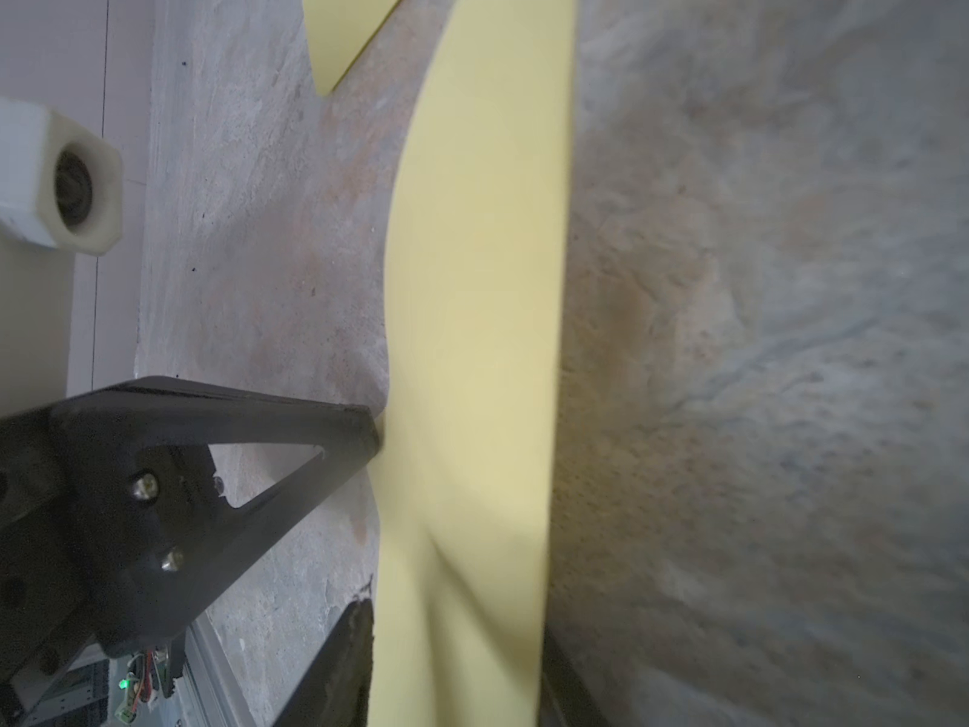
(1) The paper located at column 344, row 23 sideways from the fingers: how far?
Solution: Approximately 3.7 centimeters left.
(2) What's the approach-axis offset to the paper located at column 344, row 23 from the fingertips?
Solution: Approximately 13.0 centimeters.
